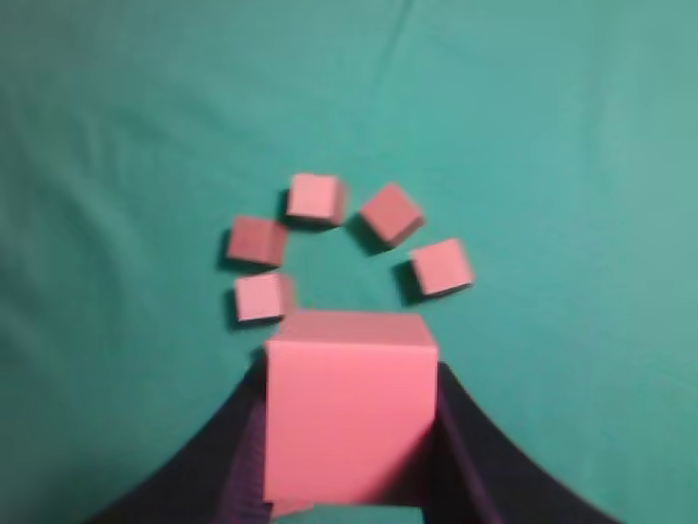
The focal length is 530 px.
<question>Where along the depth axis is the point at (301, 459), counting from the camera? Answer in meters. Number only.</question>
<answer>0.099</answer>
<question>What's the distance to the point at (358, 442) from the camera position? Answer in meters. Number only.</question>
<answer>0.098</answer>
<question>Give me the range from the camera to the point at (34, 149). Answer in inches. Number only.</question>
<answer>19.4</answer>
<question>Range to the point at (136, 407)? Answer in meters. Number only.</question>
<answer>0.414</answer>
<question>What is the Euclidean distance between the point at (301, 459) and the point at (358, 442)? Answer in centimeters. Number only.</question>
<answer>1.1</answer>
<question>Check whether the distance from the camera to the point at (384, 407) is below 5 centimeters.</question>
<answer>no</answer>
